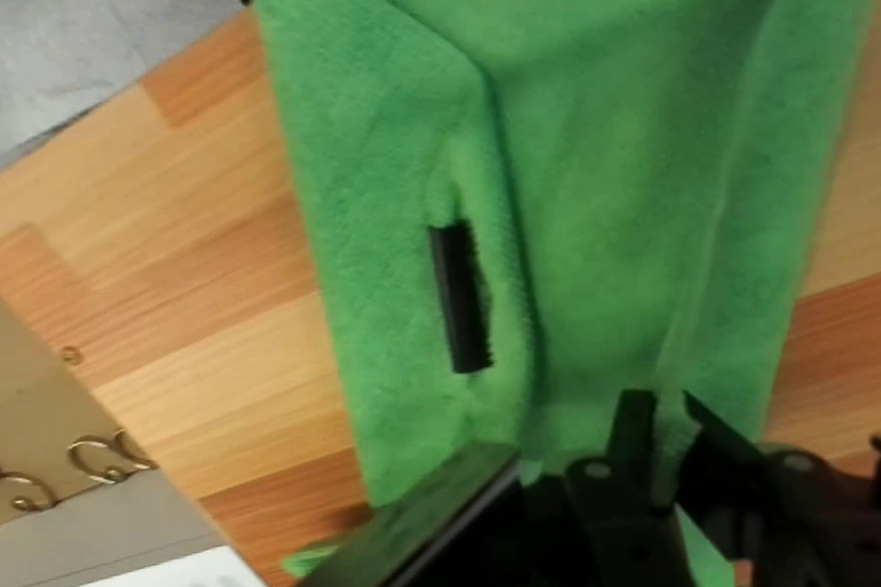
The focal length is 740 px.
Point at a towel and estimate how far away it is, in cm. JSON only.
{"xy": [602, 127], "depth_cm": 19.0}
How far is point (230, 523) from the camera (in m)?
0.316
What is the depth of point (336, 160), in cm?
20.0
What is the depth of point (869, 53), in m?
0.178
